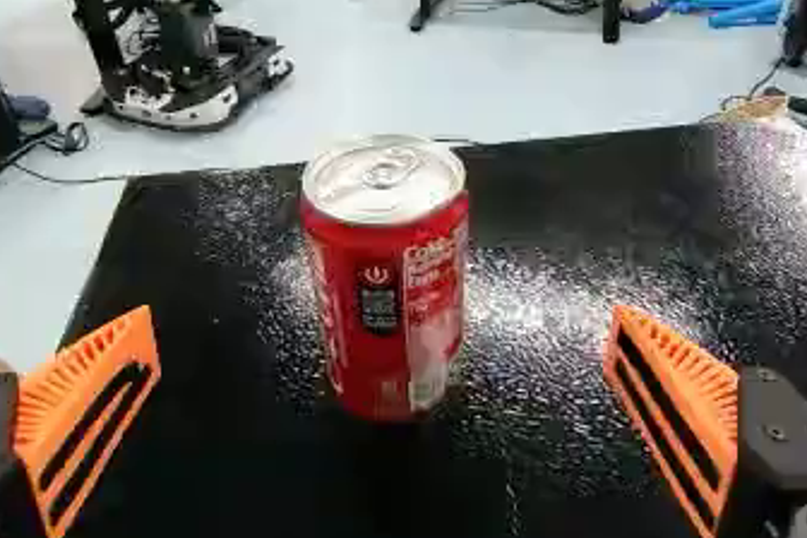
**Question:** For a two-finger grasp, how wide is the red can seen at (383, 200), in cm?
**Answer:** Approximately 5.1cm.

